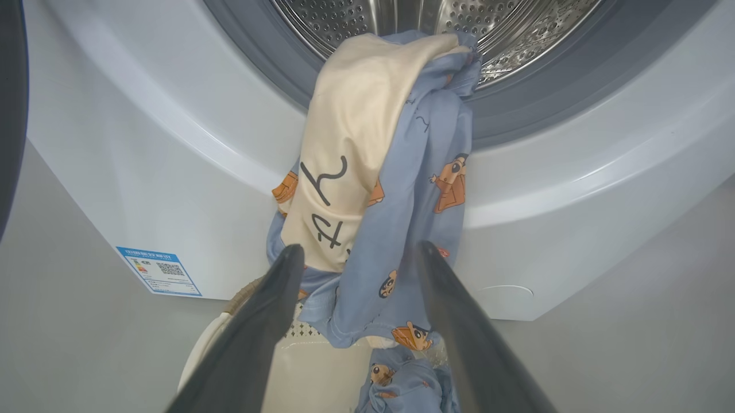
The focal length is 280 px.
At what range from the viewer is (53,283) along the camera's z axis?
15.35 inches

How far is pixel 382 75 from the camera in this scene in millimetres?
196

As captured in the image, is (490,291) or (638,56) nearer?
(638,56)

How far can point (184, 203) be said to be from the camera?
25.5 cm

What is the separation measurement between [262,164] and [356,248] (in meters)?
0.108

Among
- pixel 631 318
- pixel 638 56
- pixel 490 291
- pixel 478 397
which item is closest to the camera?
pixel 478 397

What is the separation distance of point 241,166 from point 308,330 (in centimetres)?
25.5

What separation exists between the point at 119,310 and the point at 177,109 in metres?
0.351

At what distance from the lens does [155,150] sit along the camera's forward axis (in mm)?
213

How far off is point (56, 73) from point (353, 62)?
188 millimetres

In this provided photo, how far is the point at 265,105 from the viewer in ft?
0.676

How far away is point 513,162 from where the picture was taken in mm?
246

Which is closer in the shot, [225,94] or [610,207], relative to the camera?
[225,94]

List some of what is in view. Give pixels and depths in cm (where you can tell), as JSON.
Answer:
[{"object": "blue label", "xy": [159, 271], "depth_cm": 33.8}, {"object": "dark strip", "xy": [10, 115]}]

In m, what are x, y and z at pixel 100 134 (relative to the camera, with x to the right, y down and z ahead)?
(-0.193, -0.047, 0.202)

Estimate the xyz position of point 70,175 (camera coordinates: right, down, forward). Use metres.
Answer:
(-0.247, -0.020, 0.231)

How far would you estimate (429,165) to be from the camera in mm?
215

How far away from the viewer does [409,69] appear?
200 mm
